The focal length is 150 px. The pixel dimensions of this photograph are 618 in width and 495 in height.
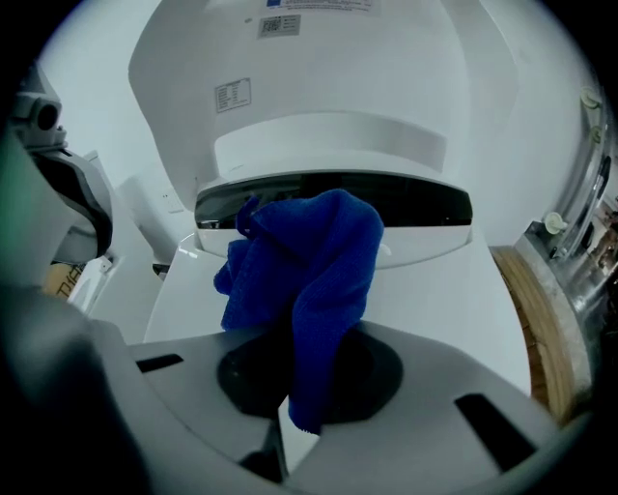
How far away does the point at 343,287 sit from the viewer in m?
0.082

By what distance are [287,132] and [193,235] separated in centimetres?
16.1

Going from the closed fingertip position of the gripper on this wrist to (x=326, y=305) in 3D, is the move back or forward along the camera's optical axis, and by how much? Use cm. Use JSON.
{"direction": "back", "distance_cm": 2.8}

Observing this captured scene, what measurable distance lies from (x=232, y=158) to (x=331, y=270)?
0.191m

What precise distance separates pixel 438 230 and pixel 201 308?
23.1 cm

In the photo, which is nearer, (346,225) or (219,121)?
(346,225)

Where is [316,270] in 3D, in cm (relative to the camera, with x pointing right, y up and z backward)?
(0.2, -1.7, -8.8)

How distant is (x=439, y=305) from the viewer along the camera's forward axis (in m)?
0.101

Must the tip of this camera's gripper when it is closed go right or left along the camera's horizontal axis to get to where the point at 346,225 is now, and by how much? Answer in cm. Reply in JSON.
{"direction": "right", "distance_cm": 2.8}

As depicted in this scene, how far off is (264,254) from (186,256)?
110 mm

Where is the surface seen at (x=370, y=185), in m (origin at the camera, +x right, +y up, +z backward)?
(0.049, 0.049, -0.112)

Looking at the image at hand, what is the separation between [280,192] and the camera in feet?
0.384

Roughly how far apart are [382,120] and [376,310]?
0.206 meters

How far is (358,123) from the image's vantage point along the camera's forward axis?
13.8 centimetres

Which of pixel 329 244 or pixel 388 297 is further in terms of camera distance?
pixel 388 297

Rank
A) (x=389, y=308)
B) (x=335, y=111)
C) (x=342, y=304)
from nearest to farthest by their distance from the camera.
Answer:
(x=342, y=304) < (x=389, y=308) < (x=335, y=111)

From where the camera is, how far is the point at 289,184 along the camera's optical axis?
0.386ft

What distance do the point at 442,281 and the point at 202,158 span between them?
0.311m

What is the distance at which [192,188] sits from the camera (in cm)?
15.5

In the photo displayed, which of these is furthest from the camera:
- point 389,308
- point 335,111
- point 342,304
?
point 335,111

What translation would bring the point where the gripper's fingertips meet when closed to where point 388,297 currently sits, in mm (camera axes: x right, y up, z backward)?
(73, 6, -7)

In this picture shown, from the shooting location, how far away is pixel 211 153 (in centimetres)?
15.1

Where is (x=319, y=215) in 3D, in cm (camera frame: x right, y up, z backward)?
(0.4, 1.8, -9.1)

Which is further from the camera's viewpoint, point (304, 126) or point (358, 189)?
point (304, 126)

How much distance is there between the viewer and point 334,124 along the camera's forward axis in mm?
140

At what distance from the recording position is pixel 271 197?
117 millimetres

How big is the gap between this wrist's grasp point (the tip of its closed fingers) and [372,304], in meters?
0.058
